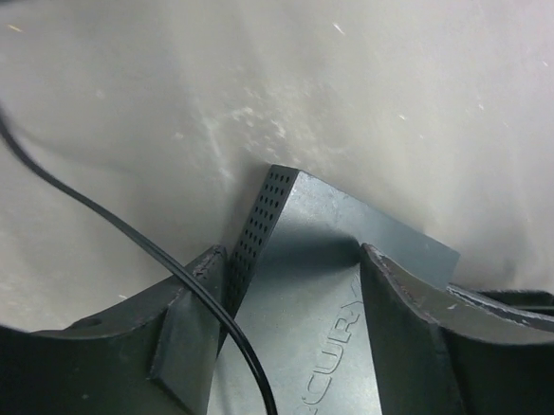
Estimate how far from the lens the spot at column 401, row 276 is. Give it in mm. 106 mm
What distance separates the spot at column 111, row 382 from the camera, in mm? 61 mm
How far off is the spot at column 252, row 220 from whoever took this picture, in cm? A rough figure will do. 15 cm
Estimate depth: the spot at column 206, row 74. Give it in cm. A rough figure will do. 14 cm
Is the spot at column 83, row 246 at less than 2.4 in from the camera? No
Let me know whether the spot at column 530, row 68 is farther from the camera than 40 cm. No
